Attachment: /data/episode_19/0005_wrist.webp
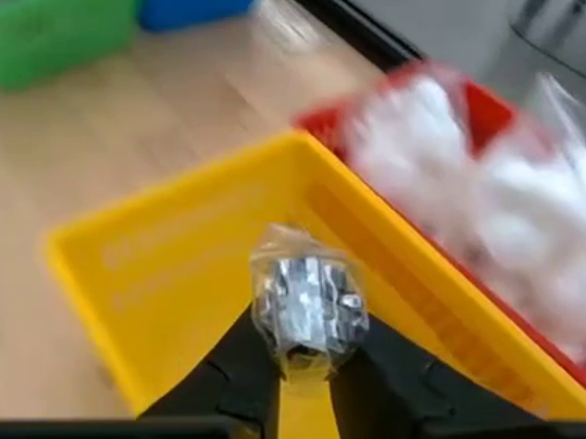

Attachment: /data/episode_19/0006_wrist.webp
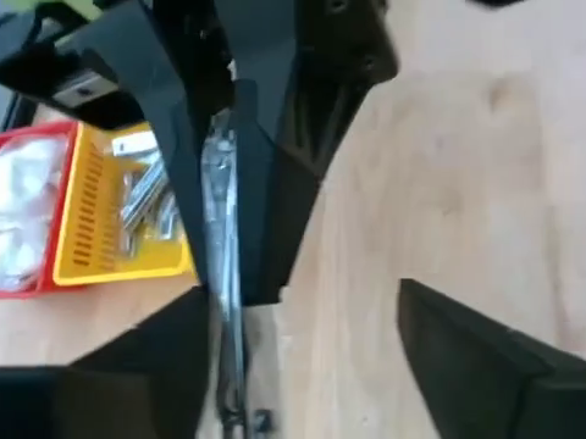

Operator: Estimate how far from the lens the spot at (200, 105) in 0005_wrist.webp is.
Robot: 301 mm
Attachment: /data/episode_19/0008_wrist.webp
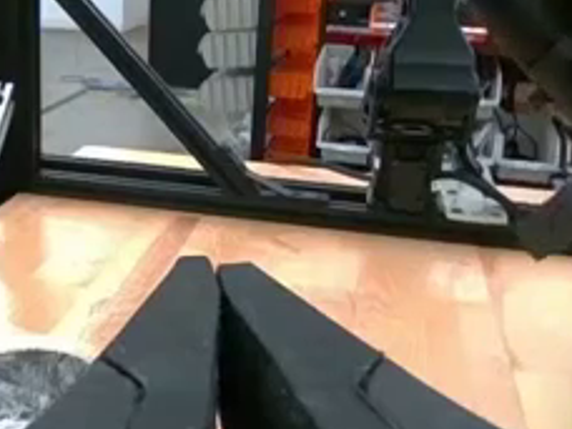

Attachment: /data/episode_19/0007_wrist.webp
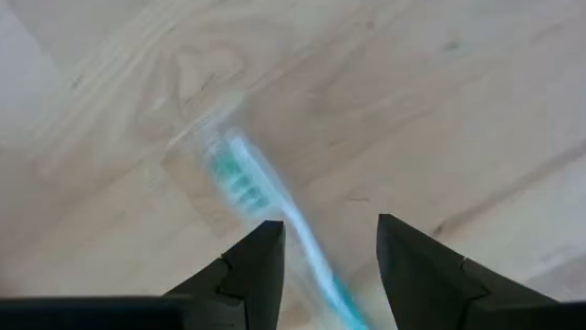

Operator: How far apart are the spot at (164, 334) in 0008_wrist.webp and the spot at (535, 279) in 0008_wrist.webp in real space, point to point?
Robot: 619 mm
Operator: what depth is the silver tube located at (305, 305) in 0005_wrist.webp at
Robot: 85 mm
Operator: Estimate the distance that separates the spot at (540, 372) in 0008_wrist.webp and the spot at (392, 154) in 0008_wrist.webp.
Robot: 246 mm
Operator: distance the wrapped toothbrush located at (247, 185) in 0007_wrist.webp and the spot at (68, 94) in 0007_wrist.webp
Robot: 87 mm
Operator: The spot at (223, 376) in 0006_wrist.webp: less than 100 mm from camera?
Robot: Yep
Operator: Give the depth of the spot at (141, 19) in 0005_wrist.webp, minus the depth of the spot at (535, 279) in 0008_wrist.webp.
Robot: -333 mm
